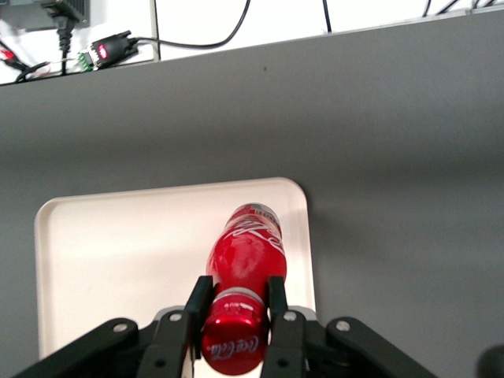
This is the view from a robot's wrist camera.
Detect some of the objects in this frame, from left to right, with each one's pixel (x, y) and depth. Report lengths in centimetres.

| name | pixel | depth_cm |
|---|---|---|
| black serial connector | [106, 52] | 48.6 |
| white tray | [135, 255] | 39.9 |

